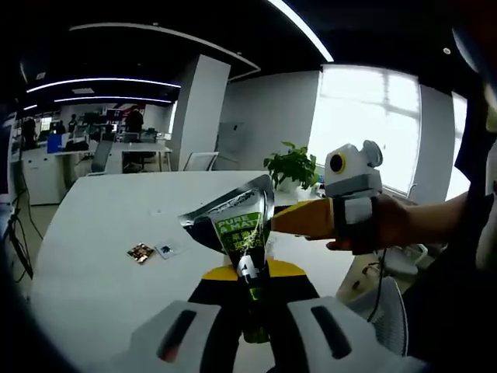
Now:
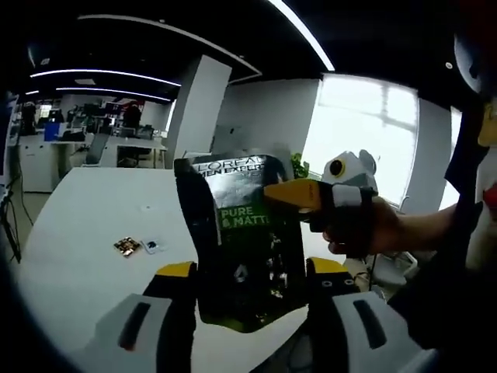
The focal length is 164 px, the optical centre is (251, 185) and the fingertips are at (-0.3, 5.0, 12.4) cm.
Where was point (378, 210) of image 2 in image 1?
[385, 208]
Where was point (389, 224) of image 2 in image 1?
[397, 220]
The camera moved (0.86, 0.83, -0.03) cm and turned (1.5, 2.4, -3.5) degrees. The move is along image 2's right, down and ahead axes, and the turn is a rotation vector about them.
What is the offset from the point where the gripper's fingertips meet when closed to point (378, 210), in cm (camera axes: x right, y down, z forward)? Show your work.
In image 1: (385, 208)
Lens distortion: too large to triangulate
Estimated depth ≈ 14.8 cm
Right of the camera ≈ 14.9 cm
Down from the camera ≈ 3.0 cm
Offset = (right, down, depth) − fingertips = (14.9, 3.0, 14.8) − (-0.3, 5.0, 12.4) = (15.2, -2.0, 2.4) cm
If I closed now, would that point be between the fingertips? no
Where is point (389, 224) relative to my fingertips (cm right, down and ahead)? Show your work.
In image 1: (397, 220)
Lens distortion: too large to triangulate
Estimated depth ≈ 14.2 cm
Right of the camera ≈ 16.8 cm
Down from the camera ≈ 4.8 cm
Offset = (right, down, depth) − fingertips = (16.8, 4.8, 14.2) − (-0.3, 5.0, 12.4) = (17.1, -0.2, 1.8) cm
If I closed now, would that point be between the fingertips? no
